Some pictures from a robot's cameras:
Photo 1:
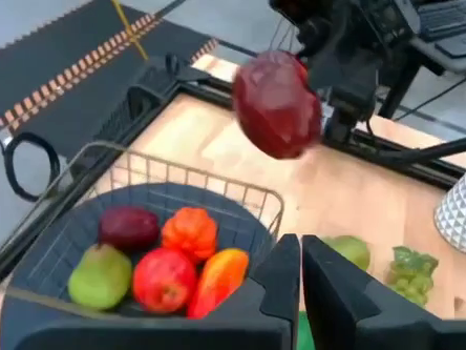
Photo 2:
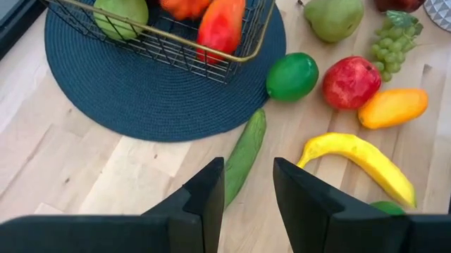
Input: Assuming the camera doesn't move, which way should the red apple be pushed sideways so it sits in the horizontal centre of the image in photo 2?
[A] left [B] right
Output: A
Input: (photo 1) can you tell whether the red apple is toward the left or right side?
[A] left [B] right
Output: A
